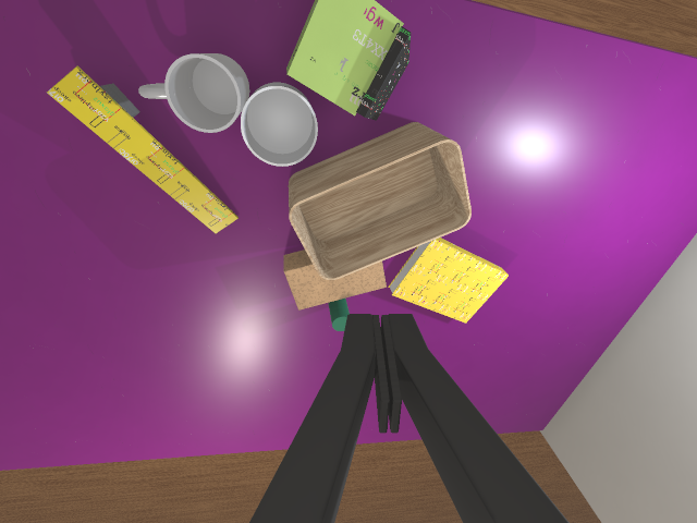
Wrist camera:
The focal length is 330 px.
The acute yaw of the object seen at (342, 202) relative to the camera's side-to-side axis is 21 degrees.
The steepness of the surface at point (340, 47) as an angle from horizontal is 0 degrees.
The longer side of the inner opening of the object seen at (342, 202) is 0.207 metres.
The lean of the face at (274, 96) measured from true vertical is 90 degrees.
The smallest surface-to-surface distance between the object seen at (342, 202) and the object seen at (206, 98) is 0.102 metres.
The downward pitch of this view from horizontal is 56 degrees.
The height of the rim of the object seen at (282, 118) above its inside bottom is 0.048 metres.
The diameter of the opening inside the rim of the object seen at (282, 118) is 0.083 metres.
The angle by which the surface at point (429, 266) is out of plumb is 90 degrees.
